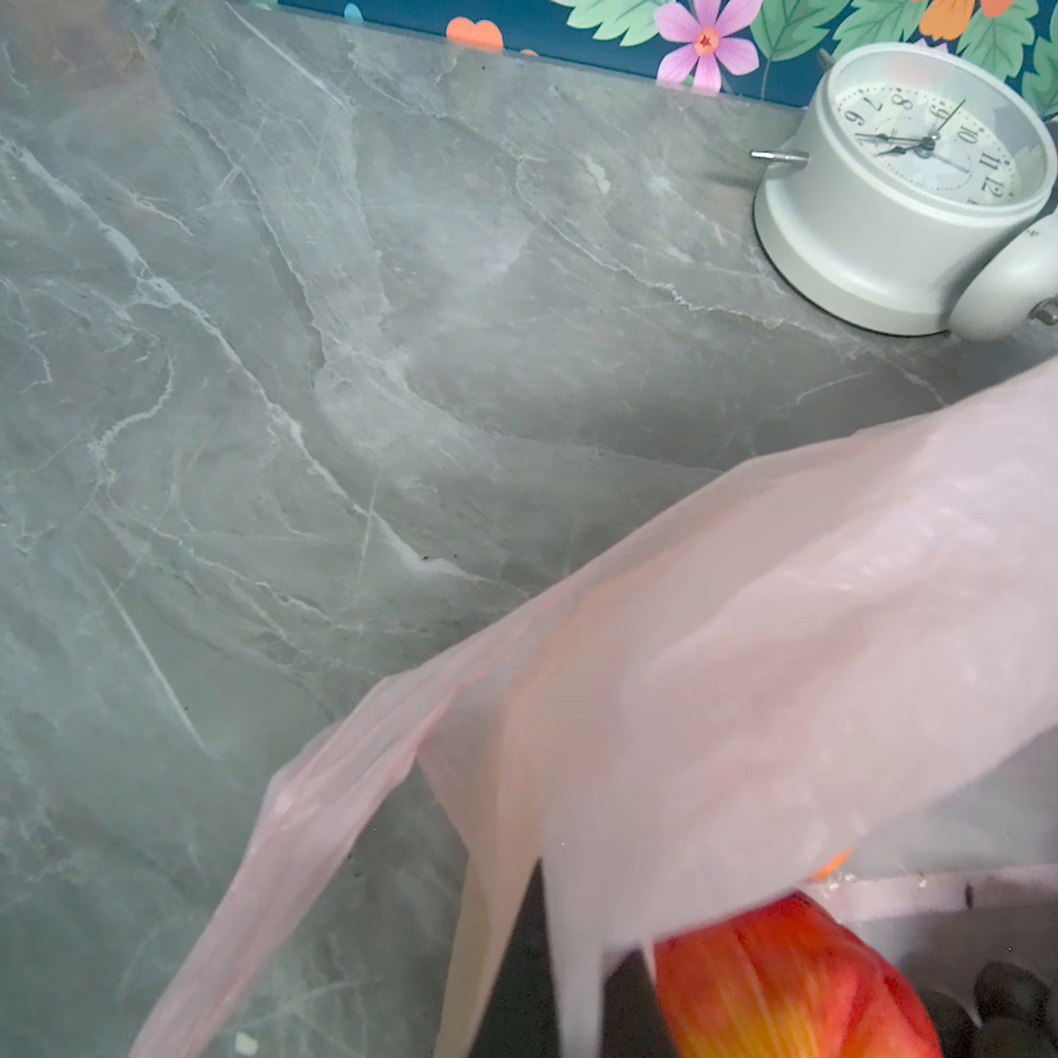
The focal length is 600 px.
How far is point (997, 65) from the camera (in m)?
0.341
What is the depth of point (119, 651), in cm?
17.6
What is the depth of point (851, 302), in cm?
26.2
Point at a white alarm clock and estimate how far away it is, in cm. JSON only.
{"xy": [919, 199], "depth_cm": 22.9}
